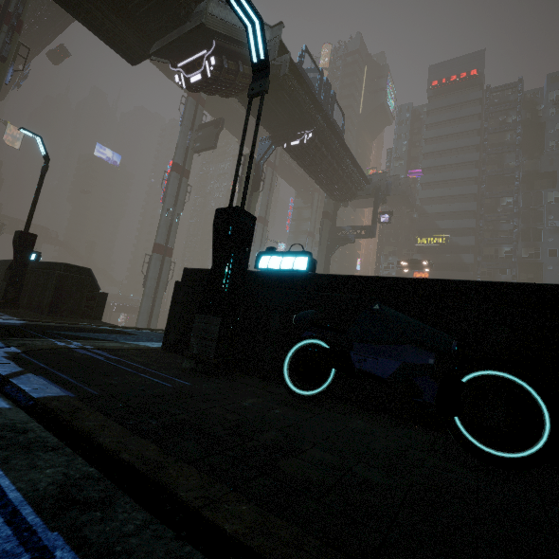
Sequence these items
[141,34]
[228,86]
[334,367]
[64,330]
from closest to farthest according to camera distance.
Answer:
[334,367], [64,330], [141,34], [228,86]

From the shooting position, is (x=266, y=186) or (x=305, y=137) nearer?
(x=305, y=137)

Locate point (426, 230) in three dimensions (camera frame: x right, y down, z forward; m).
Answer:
(26.18, -8.70, 53.52)

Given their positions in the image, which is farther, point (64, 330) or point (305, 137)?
point (305, 137)

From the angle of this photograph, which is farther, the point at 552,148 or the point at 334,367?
the point at 552,148

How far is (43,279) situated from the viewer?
1147cm

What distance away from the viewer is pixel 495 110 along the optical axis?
5197 cm

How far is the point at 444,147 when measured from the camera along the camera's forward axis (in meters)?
54.3

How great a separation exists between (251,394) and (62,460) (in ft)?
8.45

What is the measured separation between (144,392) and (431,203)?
5999 centimetres

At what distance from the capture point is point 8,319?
27.8 ft

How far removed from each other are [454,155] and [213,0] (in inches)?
2043

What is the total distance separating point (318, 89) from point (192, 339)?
2449 cm

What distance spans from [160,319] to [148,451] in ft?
250

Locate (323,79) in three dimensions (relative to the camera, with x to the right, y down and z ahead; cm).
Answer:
(365, -1661, 2477)

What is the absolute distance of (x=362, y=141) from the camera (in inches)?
3046

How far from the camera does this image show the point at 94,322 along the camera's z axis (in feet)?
37.2

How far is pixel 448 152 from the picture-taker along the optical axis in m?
54.0

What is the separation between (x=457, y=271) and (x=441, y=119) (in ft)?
94.9

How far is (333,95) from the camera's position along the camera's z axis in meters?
25.6

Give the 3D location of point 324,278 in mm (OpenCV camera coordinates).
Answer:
(789, -29, 5304)

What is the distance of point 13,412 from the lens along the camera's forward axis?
8.44ft

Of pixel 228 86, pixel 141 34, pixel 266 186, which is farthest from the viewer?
pixel 266 186
